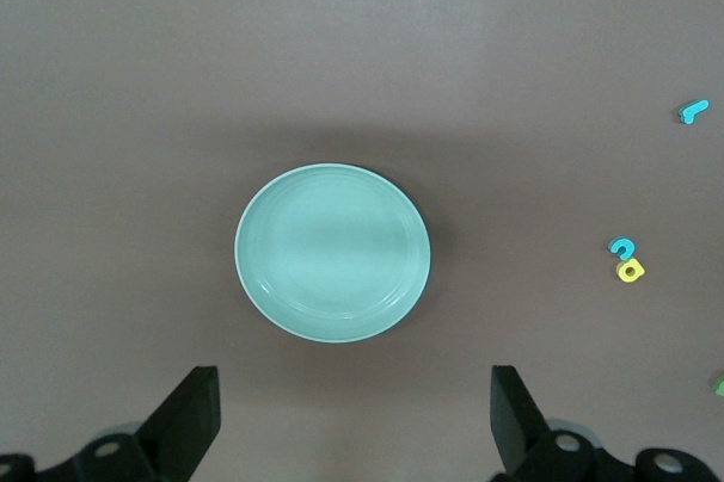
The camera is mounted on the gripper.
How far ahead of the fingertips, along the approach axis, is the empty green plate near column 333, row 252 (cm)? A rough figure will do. 32 centimeters
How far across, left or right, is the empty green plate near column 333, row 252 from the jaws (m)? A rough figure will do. 0.05 meters left
